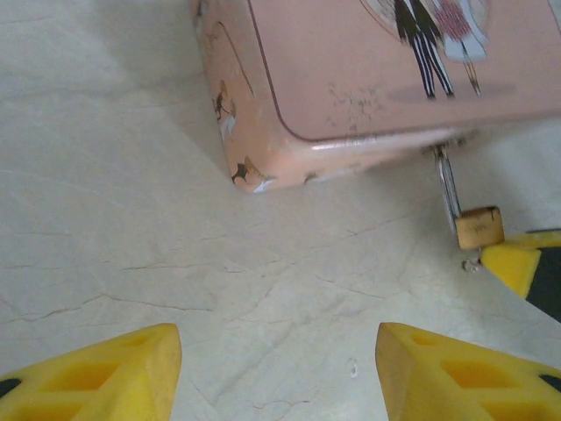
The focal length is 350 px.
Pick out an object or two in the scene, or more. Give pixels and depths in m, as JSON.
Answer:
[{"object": "smooth worktop", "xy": [132, 220], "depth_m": 0.197}, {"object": "pink tin box", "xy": [351, 88], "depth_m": 0.164}]

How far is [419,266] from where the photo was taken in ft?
0.871

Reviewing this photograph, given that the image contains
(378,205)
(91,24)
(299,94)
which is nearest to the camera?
(299,94)

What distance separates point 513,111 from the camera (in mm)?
208

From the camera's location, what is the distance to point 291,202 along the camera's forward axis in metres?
0.236

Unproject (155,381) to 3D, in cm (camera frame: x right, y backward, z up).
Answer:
(-2.6, -7.5, -3.7)

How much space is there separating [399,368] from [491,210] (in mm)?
205

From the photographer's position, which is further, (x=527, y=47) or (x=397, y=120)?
(x=527, y=47)

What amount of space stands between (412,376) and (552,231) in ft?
0.830

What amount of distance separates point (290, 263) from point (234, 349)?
0.063 metres

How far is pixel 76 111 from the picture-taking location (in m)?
0.197

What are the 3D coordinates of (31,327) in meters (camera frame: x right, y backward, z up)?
(-0.122, -0.170, -0.058)

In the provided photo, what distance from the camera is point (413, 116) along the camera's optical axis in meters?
0.176

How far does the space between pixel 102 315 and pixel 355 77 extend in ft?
0.585

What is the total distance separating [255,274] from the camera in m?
0.217

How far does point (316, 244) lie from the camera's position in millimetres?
237

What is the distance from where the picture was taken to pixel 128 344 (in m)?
0.077

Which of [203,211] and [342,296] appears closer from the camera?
[203,211]
